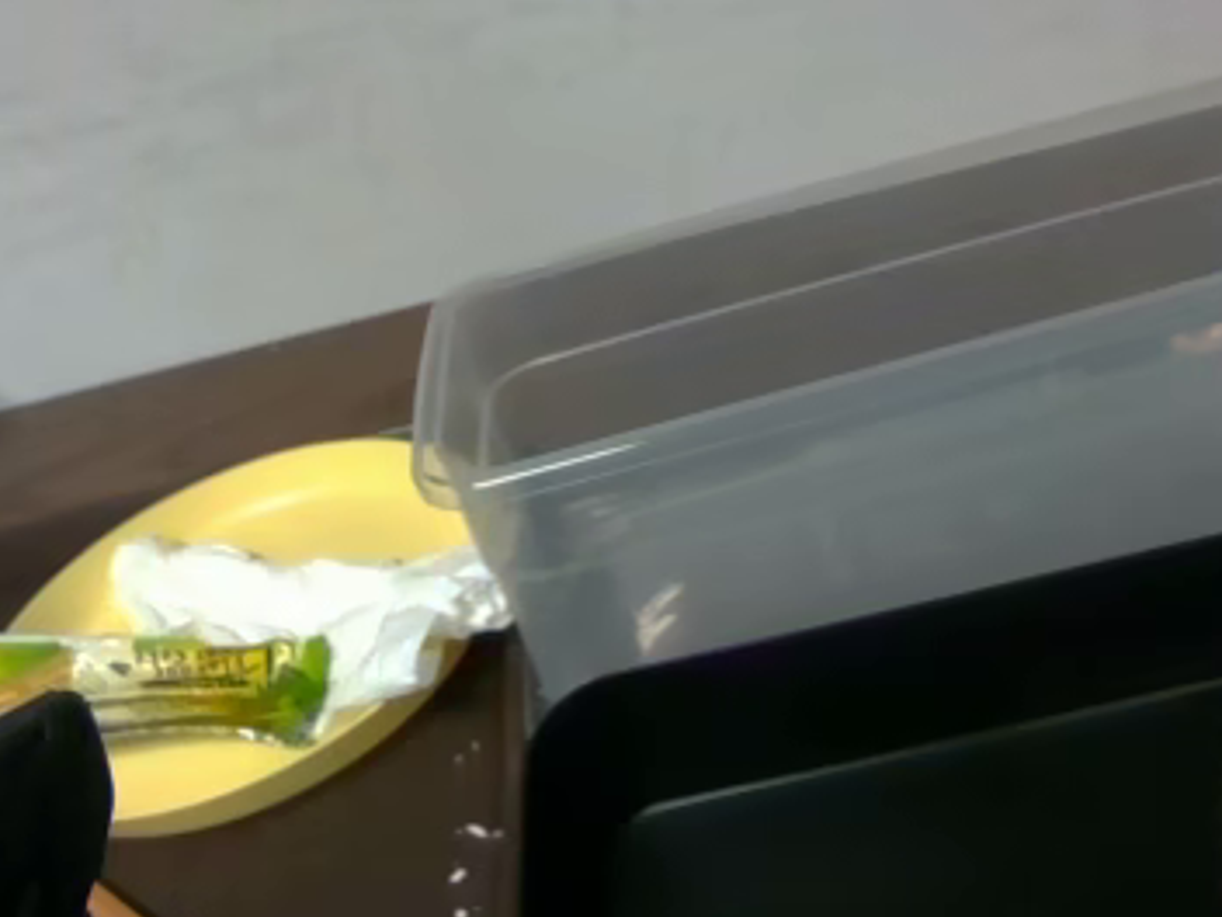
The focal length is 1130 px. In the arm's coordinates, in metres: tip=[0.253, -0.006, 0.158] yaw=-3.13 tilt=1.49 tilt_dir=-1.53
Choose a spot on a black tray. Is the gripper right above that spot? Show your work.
Black tray: pixel (876, 811)
Spot straight below the gripper: below the picture
Gap right in the picture: about 0.012 m
Gap up in the picture: about 0.129 m
Picture right, in the arm's axes = (cos(yaw), sin(yaw)) = (cos(-3.13), sin(-3.13)) = (-1.000, -0.012)
Picture up, in the arm's axes = (-sin(yaw), cos(yaw)) = (0.012, -1.000)
Move = gap right * picture right + gap up * picture up = 0.012 * (-1.000, -0.012) + 0.129 * (0.012, -1.000) = (-0.010, -0.129) m
Target = tip + move = (0.253, -0.006) + (-0.010, -0.129) = (0.243, -0.135) m
Length of the move = sqrt((-0.010)^2 + (-0.129)^2) = 0.129 m
Lined up (within 0.02 m)? 0.129 >= 0.02, so no
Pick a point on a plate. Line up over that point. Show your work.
Plate: pixel (321, 501)
Spot straight below the gripper: below the picture
Gap right in the picture: about -0.182 m
Gap up in the picture: about 0.314 m
Picture right, in the arm's axes = (cos(yaw), sin(yaw)) = (cos(-3.13), sin(-3.13)) = (-1.000, -0.012)
Picture up, in the arm's axes = (-sin(yaw), cos(yaw)) = (0.012, -1.000)
Move = gap right * picture right + gap up * picture up = -0.182 * (-1.000, -0.012) + 0.314 * (0.012, -1.000) = (0.186, -0.312) m
Target = tip + move = (0.253, -0.006) + (0.186, -0.312) = (0.439, -0.318) m
Length of the move = sqrt(0.186^2 + (-0.312)^2) = 0.363 m
Lined up already (within 0.02 m)? 0.363 >= 0.02, so no
